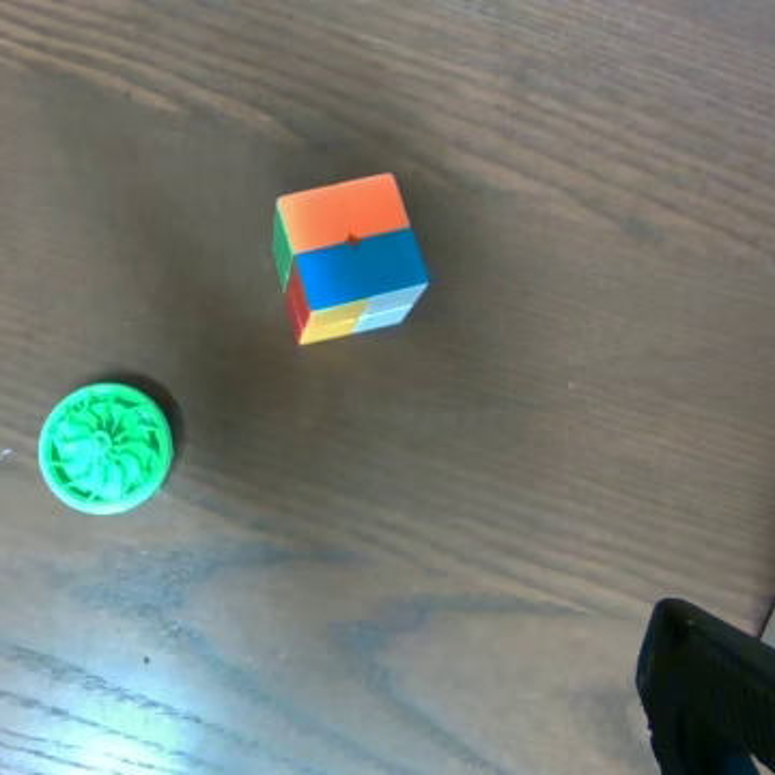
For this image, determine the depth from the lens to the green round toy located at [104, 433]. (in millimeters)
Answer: 274 mm
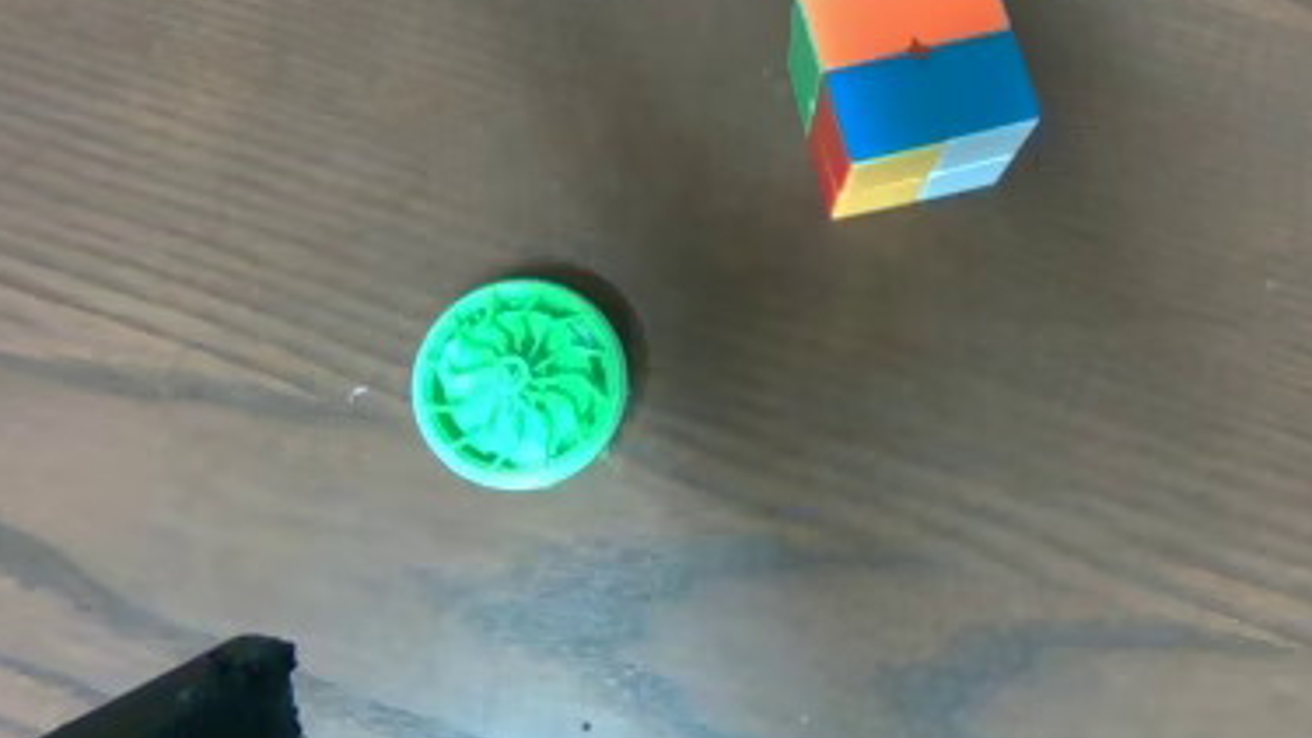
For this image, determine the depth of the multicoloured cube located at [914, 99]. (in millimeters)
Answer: 274 mm
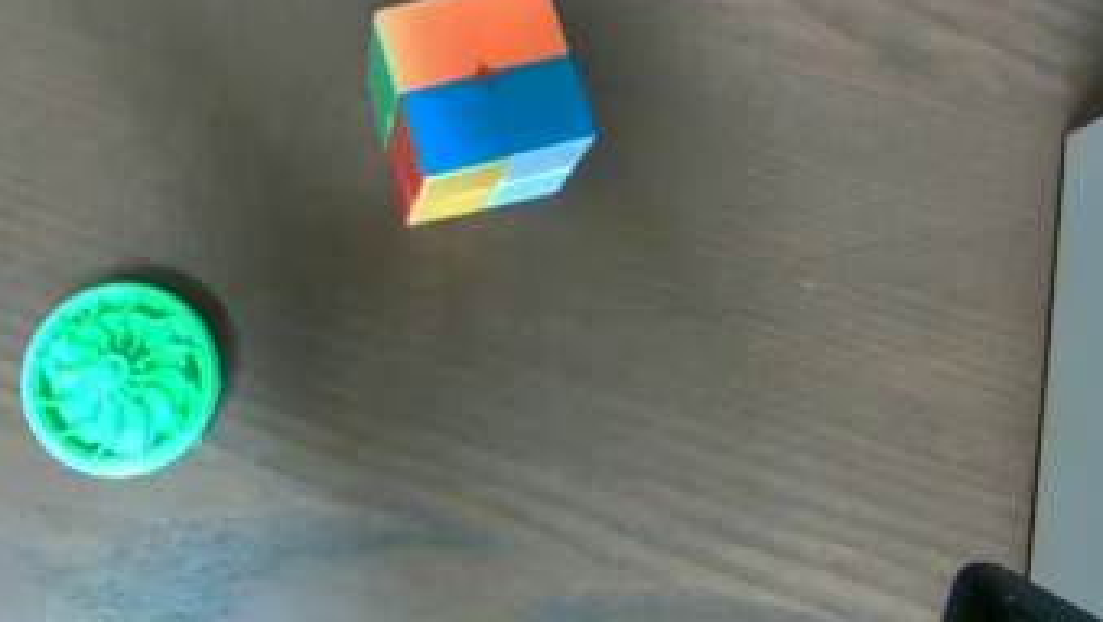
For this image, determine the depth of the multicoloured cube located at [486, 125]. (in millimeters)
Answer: 280 mm
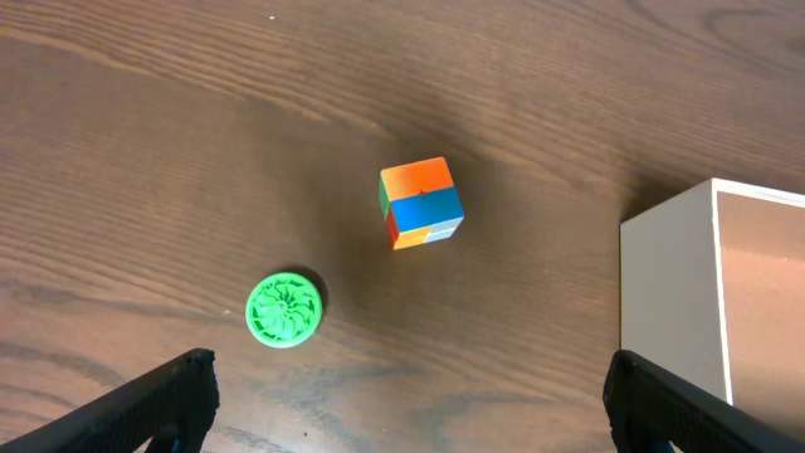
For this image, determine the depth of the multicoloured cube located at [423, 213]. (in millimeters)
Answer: 288 mm
